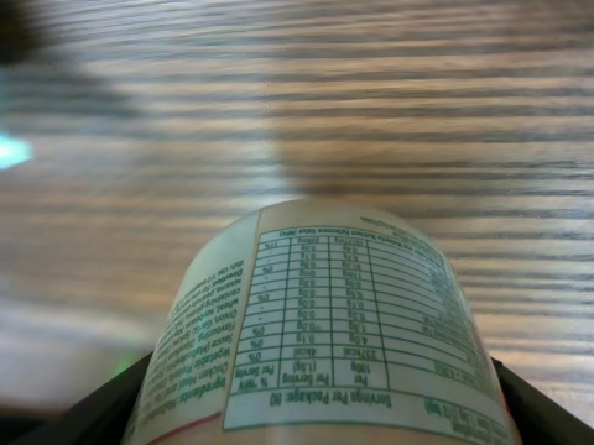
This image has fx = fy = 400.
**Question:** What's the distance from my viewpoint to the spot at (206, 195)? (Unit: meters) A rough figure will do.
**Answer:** Roughly 0.14 m.

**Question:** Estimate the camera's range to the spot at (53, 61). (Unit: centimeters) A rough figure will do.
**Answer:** 12 cm or so.

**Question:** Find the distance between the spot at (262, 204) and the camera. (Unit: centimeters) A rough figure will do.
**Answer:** Somewhere near 13 cm.

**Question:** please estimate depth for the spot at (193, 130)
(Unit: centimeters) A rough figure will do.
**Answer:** 12 cm.

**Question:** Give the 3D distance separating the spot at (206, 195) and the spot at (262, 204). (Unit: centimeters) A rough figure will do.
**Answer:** Around 2 cm, point to point.

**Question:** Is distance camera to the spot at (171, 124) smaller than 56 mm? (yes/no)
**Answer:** no

